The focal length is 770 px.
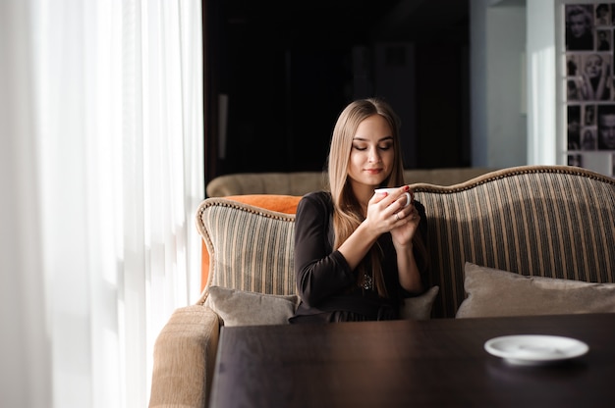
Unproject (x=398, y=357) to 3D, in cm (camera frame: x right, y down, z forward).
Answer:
(15, 25, 124)

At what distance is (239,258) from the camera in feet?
7.34

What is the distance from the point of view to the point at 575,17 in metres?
5.84

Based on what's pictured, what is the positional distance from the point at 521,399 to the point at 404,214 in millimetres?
955

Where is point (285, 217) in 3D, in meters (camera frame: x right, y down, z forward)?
(-0.07, 0.04, 2.33)

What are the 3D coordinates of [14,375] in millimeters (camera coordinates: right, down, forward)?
(-451, 264, 1180)

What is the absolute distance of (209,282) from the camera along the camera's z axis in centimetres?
225

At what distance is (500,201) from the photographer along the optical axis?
2.25 meters

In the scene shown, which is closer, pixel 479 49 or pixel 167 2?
pixel 167 2

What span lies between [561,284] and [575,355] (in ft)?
2.87

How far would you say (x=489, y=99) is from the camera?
6.98m

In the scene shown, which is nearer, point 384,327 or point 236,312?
point 384,327

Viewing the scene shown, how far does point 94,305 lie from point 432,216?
1026 millimetres

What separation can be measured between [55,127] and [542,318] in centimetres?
100

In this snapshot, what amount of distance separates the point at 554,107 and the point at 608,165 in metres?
0.64

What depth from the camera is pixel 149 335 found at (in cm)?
253

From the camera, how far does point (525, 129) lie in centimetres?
705

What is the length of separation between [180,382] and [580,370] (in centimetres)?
76

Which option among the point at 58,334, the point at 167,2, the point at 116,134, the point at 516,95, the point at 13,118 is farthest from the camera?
the point at 516,95

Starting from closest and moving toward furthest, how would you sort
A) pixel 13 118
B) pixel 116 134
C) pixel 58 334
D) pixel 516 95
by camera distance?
pixel 13 118 < pixel 58 334 < pixel 116 134 < pixel 516 95

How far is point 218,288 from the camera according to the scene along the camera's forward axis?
2039mm

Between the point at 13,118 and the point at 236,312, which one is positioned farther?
the point at 236,312

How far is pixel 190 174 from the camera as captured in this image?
13.3ft
